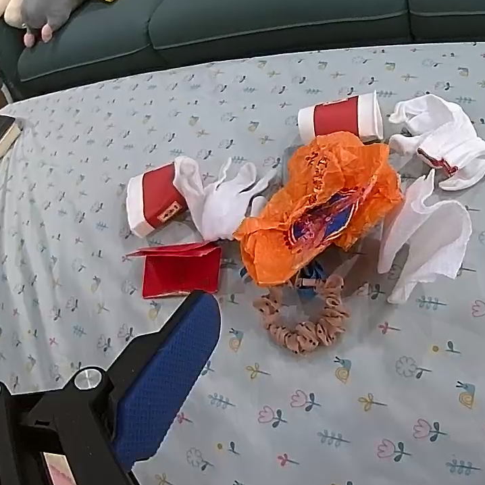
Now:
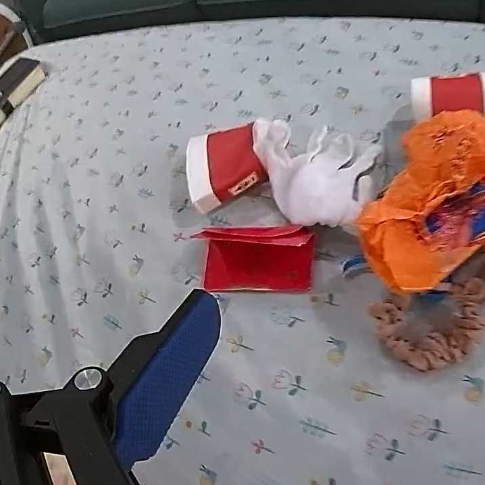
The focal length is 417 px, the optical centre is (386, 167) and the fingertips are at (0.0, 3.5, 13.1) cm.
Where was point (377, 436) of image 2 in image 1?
[266, 407]
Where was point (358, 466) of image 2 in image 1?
[251, 432]
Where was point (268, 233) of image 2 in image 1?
[184, 248]
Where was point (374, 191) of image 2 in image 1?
[262, 208]
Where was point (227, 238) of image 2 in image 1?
[156, 255]
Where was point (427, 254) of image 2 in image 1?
[290, 256]
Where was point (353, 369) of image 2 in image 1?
[247, 353]
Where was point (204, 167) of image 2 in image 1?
[140, 201]
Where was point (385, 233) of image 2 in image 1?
[257, 241]
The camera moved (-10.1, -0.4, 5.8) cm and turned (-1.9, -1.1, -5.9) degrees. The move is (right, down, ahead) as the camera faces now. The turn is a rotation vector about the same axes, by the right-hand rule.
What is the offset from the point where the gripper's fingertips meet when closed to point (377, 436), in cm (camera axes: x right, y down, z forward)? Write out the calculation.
Same point in image 1: (266, 407)
Lens distortion: too large to triangulate
Depth ≈ 22.6 cm
Right of the camera ≈ -0.6 cm
Down from the camera ≈ 17.2 cm
Offset = (right, down, depth) - fingertips = (-0.6, 17.2, 22.6) - (0.0, 3.5, 13.1) = (-0.6, 13.7, 9.5) cm
Would closing now pinch that exact spot? no
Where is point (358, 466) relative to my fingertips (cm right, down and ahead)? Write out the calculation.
Same point in image 1: (251, 432)
Lens distortion: too large to triangulate
Depth ≈ 21.2 cm
Right of the camera ≈ -1.7 cm
Down from the camera ≈ 18.8 cm
Offset = (right, down, depth) - fingertips = (-1.7, 18.8, 21.2) - (0.0, 3.5, 13.1) = (-1.7, 15.3, 8.1) cm
Would closing now pinch that exact spot? no
